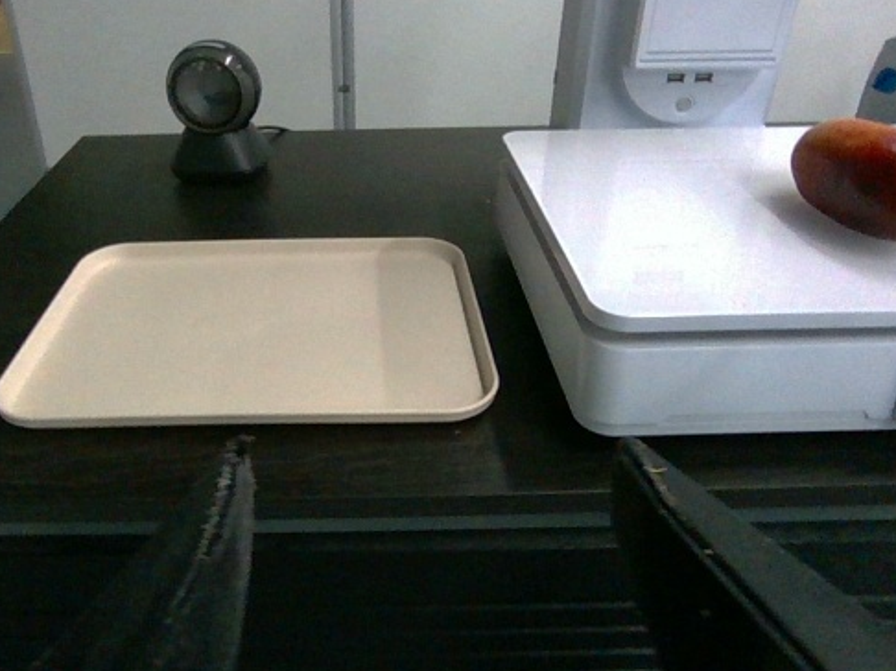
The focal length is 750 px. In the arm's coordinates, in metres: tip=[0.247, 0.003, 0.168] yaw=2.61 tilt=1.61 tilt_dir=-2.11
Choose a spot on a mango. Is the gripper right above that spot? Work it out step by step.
Mango: at (865, 177)
Where the gripper would land: below the image
Error right in the image ≈ 0.269 m
Error up in the image ≈ 0.308 m
Image right, in the arm's axes = (cos(yaw), sin(yaw)) = (cos(2.61), sin(2.61)) = (-0.862, 0.507)
Image up, in the arm's axes = (-sin(yaw), cos(yaw)) = (-0.507, -0.862)
Move = error right × image right + error up × image up = 0.269 × (-0.862, 0.507) + 0.308 × (-0.507, -0.862) = (-0.388, -0.129) m
Target = tip + move = (0.247, 0.003) + (-0.388, -0.129) = (-0.141, -0.126) m
Length of the move = √((-0.388)² + (-0.129)²) = 0.409 m
Lined up (within 0.02 m)? 0.409 ≥ 0.02, so no
